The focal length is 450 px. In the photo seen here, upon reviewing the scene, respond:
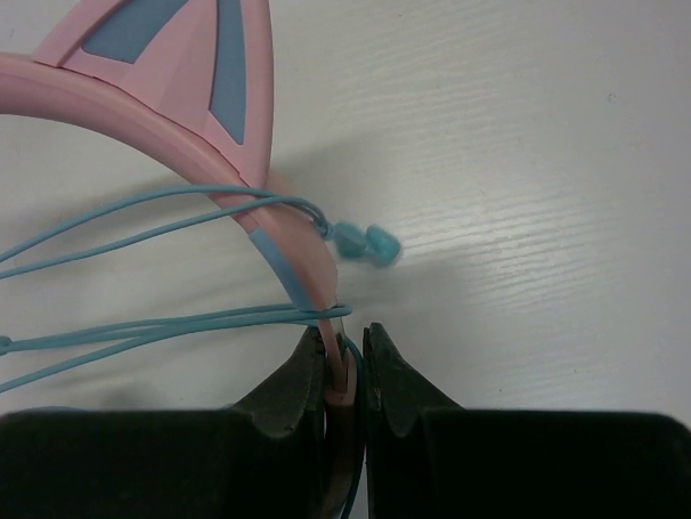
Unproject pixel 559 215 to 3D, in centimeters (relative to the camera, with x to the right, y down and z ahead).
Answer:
(9.1, -1.9, 18.9)

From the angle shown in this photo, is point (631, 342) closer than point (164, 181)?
Yes

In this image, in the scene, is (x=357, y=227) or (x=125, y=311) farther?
(x=125, y=311)

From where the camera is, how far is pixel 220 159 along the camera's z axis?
0.308 feet

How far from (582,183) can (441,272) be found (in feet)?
0.230

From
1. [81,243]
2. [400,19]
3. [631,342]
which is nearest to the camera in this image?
[631,342]

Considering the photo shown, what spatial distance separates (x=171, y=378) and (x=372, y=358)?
0.488ft

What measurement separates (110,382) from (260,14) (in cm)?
20.5

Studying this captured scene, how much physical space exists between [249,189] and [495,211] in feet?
0.431

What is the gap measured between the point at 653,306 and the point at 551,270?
42 mm

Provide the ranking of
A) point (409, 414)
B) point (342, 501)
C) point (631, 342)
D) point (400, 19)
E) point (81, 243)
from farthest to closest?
1. point (81, 243)
2. point (400, 19)
3. point (631, 342)
4. point (342, 501)
5. point (409, 414)

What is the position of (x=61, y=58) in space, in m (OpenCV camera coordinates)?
(-0.055, -0.039, 0.087)

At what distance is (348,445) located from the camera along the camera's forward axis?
0.108 metres

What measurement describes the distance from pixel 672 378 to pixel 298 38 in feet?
0.731

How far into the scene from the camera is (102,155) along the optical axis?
0.771ft

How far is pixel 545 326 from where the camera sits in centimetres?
18.8

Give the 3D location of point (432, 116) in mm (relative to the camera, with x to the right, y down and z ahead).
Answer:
(39, -64, 202)

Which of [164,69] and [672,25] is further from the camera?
[672,25]

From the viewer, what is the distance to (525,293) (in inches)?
7.49

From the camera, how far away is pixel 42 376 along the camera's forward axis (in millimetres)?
234

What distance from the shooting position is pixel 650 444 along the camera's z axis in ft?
0.105

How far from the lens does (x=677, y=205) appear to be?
180 mm

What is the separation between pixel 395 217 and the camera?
7.99 inches
